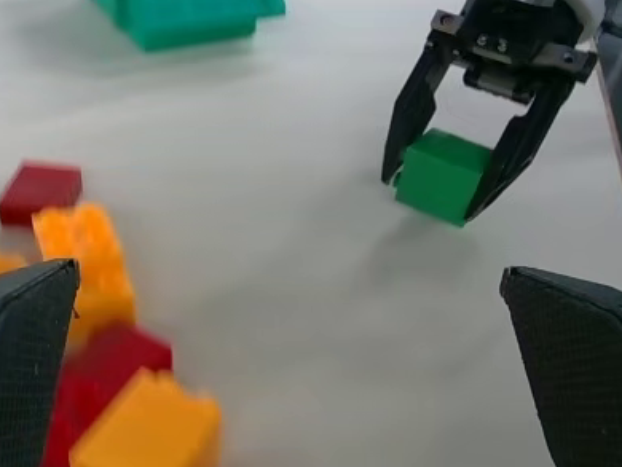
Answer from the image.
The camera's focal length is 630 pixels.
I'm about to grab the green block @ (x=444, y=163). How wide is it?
0.039 metres

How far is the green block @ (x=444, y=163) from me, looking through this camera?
0.323 metres

